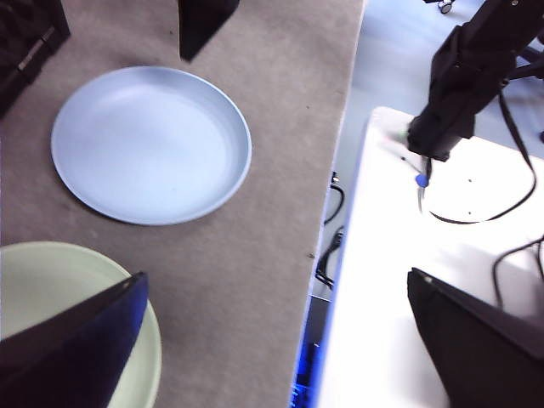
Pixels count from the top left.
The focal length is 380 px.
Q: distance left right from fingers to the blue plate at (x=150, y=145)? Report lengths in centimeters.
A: 14.1 left
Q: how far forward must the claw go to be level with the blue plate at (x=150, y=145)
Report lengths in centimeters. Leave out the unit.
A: 30.9
